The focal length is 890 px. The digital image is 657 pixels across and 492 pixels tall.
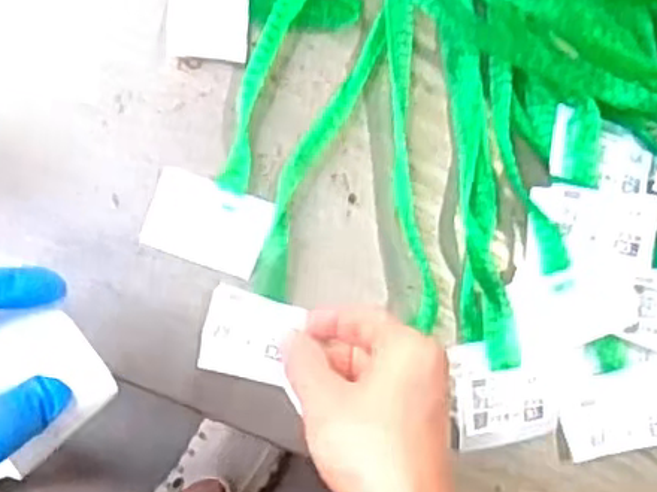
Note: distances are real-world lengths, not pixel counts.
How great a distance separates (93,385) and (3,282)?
0.055m

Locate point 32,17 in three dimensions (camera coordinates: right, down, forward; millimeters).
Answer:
(-150, -117, 439)

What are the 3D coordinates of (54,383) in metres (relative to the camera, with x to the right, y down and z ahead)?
(-0.107, 0.054, 0.334)

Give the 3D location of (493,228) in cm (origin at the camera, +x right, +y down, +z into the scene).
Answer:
(8.3, -0.8, 48.6)

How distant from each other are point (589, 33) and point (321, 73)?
12.9 cm

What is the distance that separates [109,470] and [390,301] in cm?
86.0

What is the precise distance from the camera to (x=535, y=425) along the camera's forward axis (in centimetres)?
47.8

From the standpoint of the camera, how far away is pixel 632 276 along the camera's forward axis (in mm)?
470

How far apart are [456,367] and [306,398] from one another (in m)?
0.100

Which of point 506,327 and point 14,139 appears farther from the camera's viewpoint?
point 506,327

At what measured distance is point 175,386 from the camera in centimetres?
43.9

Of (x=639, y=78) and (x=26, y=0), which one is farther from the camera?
(x=639, y=78)

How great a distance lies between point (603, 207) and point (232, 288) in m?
0.186

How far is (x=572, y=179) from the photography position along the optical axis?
46.9 cm

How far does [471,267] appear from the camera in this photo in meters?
0.477

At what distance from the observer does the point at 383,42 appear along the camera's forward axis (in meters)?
0.473

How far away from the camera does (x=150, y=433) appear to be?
1.214 meters

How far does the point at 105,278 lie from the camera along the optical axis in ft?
1.433

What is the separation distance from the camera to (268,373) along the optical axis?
1.464 feet

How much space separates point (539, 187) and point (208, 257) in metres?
0.172
